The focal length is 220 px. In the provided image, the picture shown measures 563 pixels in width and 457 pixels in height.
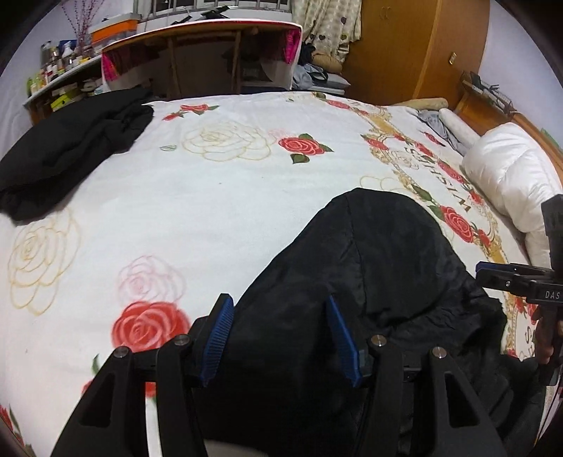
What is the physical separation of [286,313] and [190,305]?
4.29 inches

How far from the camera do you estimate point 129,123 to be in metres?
0.36

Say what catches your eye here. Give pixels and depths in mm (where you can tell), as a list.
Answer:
- large black jacket (369,267): 141 mm
- cluttered shelf (59,77)
- desk (200,53)
- rose-print bed cover (197,197): 268 mm
- white duvet (510,183)
- wooden wardrobe (415,46)

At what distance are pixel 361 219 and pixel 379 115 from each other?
77.3 centimetres

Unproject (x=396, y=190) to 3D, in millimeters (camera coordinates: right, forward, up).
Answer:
(216, 345, 94)

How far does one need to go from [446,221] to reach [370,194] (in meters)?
0.28

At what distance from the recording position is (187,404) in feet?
0.15

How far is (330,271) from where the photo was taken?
0.441 feet

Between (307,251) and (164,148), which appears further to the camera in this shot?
(164,148)

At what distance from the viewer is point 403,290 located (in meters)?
0.14

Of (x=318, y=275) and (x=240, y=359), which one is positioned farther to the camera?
(x=318, y=275)

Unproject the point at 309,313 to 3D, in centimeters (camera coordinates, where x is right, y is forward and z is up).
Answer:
(1.8, 11.7, -4.0)

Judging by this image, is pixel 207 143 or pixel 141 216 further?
pixel 207 143

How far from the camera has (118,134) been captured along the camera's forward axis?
316mm

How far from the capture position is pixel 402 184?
36.5 centimetres

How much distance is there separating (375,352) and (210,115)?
0.57 m

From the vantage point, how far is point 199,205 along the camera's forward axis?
0.850ft

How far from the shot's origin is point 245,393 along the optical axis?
0.308 feet
